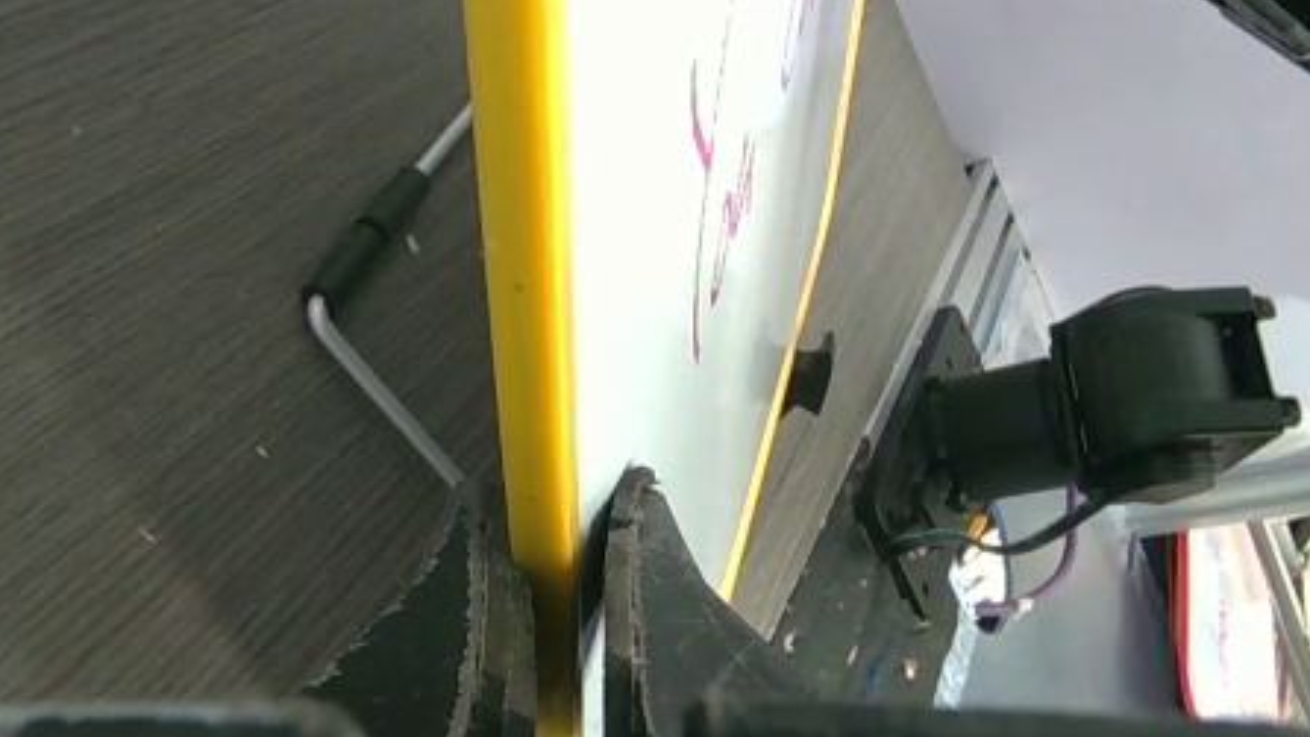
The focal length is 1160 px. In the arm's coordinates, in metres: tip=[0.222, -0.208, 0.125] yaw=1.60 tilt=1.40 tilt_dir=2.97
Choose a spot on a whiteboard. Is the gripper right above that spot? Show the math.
Whiteboard: pixel (697, 86)
Going straight down, the gripper lands at: (101, 631)
Gap right in the image ≈ -0.015 m (measured parallel to the ground, though from here the point appears right of the landing spot)
Gap up in the image ≈ 0.042 m
Image right, in the arm's axes = (cos(yaw), sin(yaw)) = (cos(1.60), sin(1.60)) = (-0.029, 1.000)
Image up, in the arm's axes = (-sin(yaw), cos(yaw)) = (-1.000, -0.029)
Move = gap right × image right + gap up × image up = -0.015 × (-0.029, 1.000) + 0.042 × (-1.000, -0.029) = (-0.042, -0.016) m
New position = tip + move = (0.222, -0.208) + (-0.042, -0.016) = (0.180, -0.224) m
Distance to move = √((-0.042)² + (-0.016)²) = 0.045 m
Lined up (within 0.02 m)? 0.045 ≥ 0.02, so no
